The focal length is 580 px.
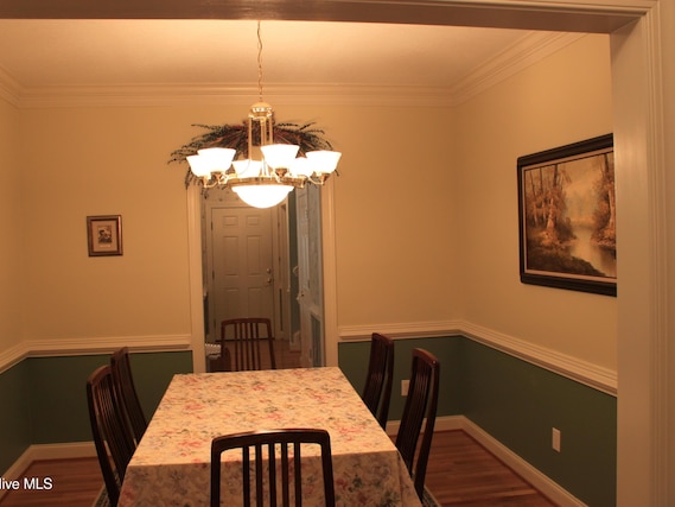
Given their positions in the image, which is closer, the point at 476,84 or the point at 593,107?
the point at 593,107

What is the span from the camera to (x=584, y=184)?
9.33 ft

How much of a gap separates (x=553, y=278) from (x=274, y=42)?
1963 millimetres

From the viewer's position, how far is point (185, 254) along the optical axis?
4039 millimetres

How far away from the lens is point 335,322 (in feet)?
13.7

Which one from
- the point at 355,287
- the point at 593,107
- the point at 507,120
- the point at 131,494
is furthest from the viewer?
the point at 355,287

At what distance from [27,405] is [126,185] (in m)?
1.62

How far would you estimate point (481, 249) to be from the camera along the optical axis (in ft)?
13.2

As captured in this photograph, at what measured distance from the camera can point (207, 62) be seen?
11.5 feet

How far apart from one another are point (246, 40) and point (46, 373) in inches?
102

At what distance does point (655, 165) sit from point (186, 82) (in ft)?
10.7

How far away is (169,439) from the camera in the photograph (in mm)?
2175

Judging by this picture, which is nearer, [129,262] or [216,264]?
[129,262]

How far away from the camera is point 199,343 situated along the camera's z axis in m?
4.07

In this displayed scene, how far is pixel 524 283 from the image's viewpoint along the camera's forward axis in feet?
11.2

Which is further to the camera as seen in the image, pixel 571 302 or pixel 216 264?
pixel 216 264

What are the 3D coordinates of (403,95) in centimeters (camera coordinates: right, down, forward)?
(48, -114, 421)

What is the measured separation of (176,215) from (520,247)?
2.28 m

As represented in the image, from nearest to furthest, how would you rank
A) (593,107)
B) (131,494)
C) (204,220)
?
1. (131,494)
2. (593,107)
3. (204,220)

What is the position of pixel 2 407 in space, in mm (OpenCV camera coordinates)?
(-1999, 921, 3430)

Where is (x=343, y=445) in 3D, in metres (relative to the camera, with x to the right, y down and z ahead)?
(0.02, 0.68, 2.08)

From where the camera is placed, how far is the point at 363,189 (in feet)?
13.8

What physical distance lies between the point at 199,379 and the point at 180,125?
183 cm
